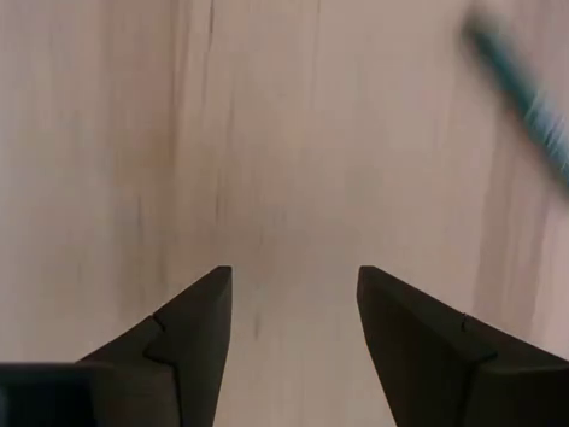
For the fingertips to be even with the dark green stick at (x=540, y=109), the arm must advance 0.049 metres.
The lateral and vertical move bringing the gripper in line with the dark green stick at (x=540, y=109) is 0.089 metres right and 0.043 metres up.
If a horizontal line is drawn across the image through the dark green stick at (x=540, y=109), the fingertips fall below it.
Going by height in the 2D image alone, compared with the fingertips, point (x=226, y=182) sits higher.
